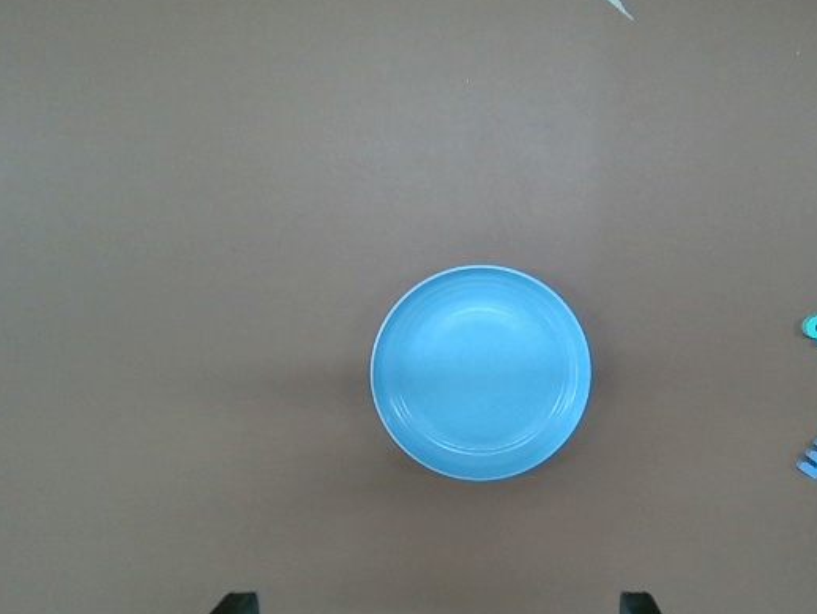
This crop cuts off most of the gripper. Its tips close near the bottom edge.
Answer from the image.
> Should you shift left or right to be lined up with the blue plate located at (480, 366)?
right
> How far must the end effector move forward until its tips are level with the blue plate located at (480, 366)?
40.6 cm
